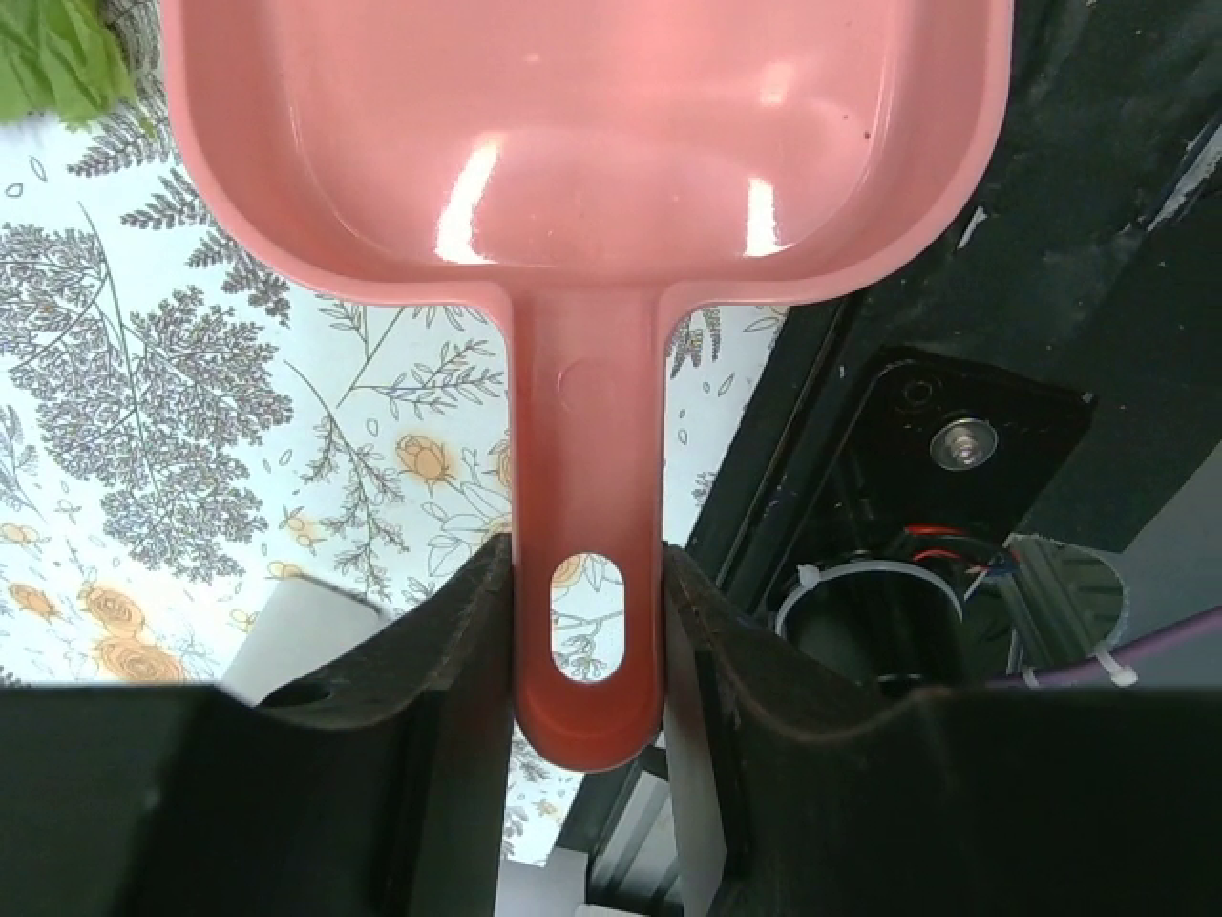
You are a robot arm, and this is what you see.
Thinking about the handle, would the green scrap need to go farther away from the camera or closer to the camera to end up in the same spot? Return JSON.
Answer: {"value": "closer"}
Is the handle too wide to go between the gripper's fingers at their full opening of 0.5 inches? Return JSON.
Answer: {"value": true}
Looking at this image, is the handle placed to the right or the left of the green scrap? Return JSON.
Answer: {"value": "right"}
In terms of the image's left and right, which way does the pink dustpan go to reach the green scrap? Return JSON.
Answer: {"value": "left"}
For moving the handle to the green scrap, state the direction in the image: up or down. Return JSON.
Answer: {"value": "up"}
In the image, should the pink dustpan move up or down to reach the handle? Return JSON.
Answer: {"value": "down"}
